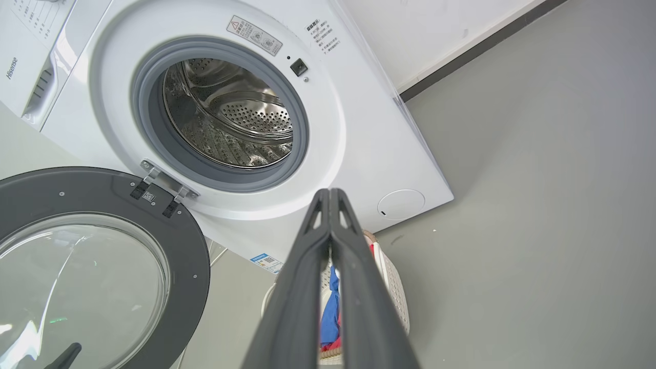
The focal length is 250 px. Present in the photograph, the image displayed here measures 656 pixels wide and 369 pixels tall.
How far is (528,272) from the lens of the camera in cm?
45.2

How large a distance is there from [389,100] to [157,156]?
1.630 ft

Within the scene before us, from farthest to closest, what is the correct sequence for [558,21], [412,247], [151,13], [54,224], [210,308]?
[210,308]
[558,21]
[412,247]
[54,224]
[151,13]

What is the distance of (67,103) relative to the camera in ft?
1.46

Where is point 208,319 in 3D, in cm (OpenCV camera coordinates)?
(-47.1, 55.1, 101.5)

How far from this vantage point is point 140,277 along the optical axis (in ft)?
1.67

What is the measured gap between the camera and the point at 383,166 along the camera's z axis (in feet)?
1.76

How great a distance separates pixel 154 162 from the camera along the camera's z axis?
1.841 ft

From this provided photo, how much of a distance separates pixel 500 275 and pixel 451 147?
0.40 metres

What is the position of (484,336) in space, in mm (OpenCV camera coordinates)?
(281, 272, 437)

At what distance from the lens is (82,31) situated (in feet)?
1.22

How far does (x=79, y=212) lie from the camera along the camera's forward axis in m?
0.45

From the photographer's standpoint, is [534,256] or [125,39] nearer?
[125,39]

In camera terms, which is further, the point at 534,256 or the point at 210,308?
the point at 210,308

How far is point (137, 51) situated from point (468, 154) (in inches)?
30.46

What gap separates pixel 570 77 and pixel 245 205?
35.60 inches

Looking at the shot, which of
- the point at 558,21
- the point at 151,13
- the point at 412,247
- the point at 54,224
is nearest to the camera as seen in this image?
the point at 151,13

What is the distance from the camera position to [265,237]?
0.71 meters

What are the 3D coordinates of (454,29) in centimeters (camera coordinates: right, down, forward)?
(45.0, -53.5, 86.4)

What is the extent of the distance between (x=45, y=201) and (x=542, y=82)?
3.823 ft

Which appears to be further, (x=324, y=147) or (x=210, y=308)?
(x=210, y=308)

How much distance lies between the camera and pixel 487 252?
51.7cm

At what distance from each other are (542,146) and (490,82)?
336 mm
